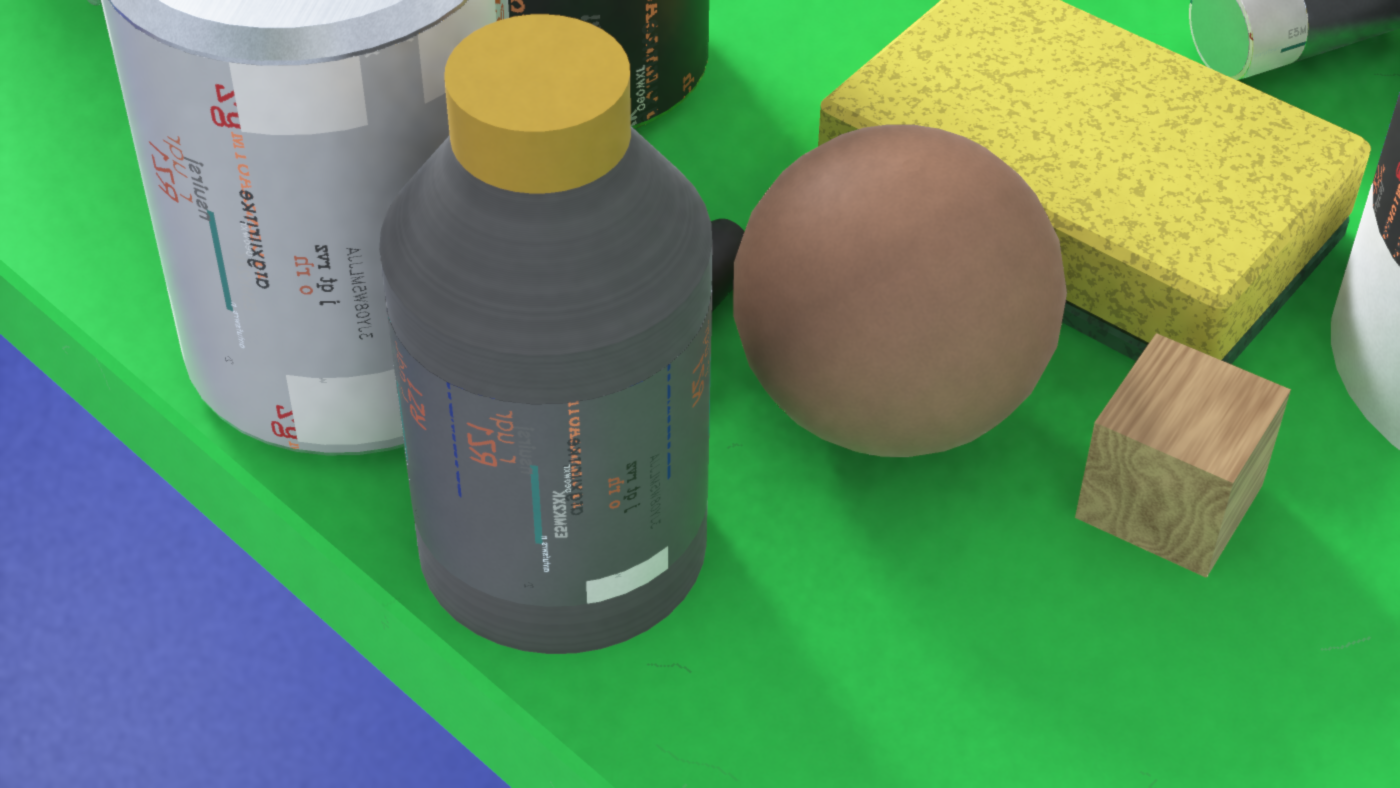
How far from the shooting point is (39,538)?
1458 mm

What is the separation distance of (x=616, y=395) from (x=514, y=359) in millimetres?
20

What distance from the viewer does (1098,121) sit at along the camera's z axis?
495mm

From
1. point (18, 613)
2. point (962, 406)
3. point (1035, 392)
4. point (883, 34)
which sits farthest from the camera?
point (18, 613)

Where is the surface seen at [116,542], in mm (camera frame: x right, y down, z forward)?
(-380, 97, 1456)

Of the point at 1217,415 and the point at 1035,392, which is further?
the point at 1035,392

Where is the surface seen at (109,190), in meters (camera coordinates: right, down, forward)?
(-0.137, -0.047, 0.518)

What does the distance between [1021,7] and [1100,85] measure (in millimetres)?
32

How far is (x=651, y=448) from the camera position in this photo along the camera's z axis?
0.40 meters

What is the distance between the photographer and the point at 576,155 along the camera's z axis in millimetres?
357

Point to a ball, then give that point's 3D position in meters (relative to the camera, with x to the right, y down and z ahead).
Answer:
[899, 290], at (0.037, -0.019, 0.417)

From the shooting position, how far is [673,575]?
1.405ft

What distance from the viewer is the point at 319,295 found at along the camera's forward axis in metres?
0.42

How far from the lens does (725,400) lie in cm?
47.5

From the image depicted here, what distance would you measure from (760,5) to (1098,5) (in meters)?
0.09

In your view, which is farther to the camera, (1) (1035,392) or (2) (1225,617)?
(1) (1035,392)

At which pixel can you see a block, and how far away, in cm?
(1180, 453), 42.7 cm

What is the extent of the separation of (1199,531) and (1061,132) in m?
0.10

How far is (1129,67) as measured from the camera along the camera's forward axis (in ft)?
1.67
